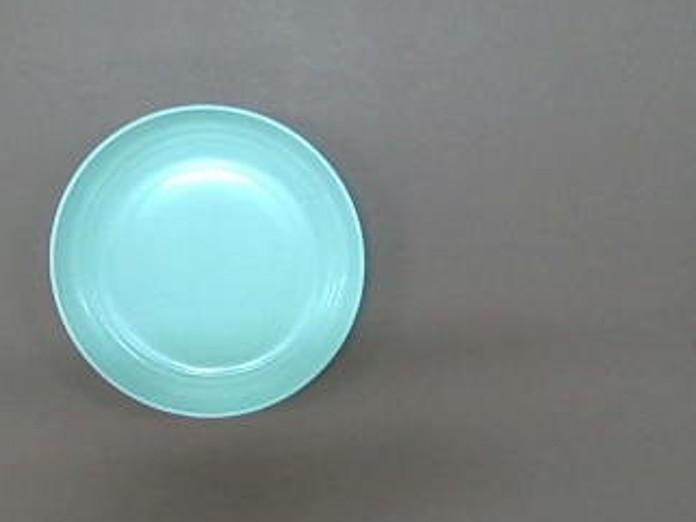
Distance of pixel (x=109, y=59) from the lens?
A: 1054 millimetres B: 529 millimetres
B
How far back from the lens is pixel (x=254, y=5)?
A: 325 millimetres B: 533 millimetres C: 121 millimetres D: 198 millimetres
B
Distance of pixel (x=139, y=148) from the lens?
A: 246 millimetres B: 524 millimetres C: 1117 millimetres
B
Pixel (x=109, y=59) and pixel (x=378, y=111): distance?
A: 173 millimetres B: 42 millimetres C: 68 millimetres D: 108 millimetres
A
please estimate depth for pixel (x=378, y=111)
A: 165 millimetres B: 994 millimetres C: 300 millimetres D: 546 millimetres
D
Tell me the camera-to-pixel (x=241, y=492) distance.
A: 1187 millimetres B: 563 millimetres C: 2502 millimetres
B
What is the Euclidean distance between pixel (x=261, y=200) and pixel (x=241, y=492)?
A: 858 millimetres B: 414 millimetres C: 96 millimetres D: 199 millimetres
D
